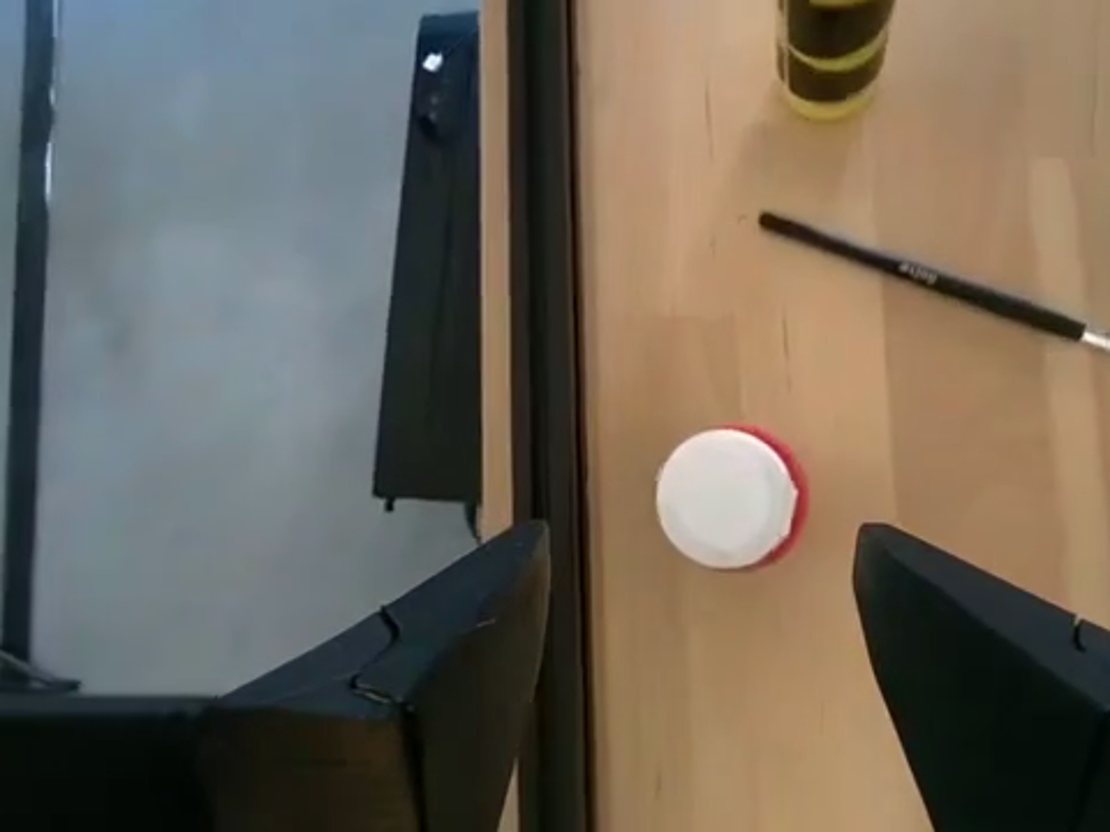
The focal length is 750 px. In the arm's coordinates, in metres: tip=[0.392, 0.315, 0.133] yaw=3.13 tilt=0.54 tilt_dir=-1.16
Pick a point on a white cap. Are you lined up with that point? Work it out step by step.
White cap: pixel (734, 495)
Where the gripper would land: (728, 547)
Gap right in the image: about 0.001 m
Gap up in the image: about 0.010 m
Image right, in the arm's axes = (cos(yaw), sin(yaw)) = (cos(3.13), sin(3.13)) = (-1.000, 0.012)
Image up, in the arm's axes = (-sin(yaw), cos(yaw)) = (-0.012, -1.000)
Move = gap right * image right + gap up * image up = 0.001 * (-1.000, 0.012) + 0.010 * (-0.012, -1.000) = (-0.001, -0.010) m
Target = tip + move = (0.392, 0.315) + (-0.001, -0.010) = (0.391, 0.305) m
Length of the move = sqrt((-0.001)^2 + (-0.010)^2) = 0.010 m
Lined up (within 0.02 m)? 0.010 < 0.02, so yes
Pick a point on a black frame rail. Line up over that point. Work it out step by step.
Black frame rail: pixel (544, 257)
Where the gripper would land: (728, 547)
Gap right in the image: about -0.070 m
Gap up in the image: about 0.094 m
Image right, in the arm's axes = (cos(yaw), sin(yaw)) = (cos(3.13), sin(3.13)) = (-1.000, 0.012)
Image up, in the arm's axes = (-sin(yaw), cos(yaw)) = (-0.012, -1.000)
Move = gap right * image right + gap up * image up = -0.070 * (-1.000, 0.012) + 0.094 * (-0.012, -1.000) = (0.069, -0.095) m
Target = tip + move = (0.392, 0.315) + (0.069, -0.095) = (0.461, 0.220) m
Length of the move = sqrt(0.069^2 + (-0.095)^2) = 0.117 m
Lined up before the move (within 0.02 m)? 0.117 >= 0.02, so no
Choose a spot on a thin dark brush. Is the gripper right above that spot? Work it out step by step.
Thin dark brush: pixel (972, 294)
Where the gripper would land: (728, 547)
Gap right in the image: about 0.066 m
Gap up in the image: about 0.076 m
Image right, in the arm's axes = (cos(yaw), sin(yaw)) = (cos(3.13), sin(3.13)) = (-1.000, 0.012)
Image up, in the arm's axes = (-sin(yaw), cos(yaw)) = (-0.012, -1.000)
Move = gap right * image right + gap up * image up = 0.066 * (-1.000, 0.012) + 0.076 * (-0.012, -1.000) = (-0.067, -0.075) m
Target = tip + move = (0.392, 0.315) + (-0.067, -0.075) = (0.325, 0.240) m
Length of the move = sqrt((-0.067)^2 + (-0.075)^2) = 0.101 m
Lined up (within 0.02 m)? 0.101 >= 0.02, so no
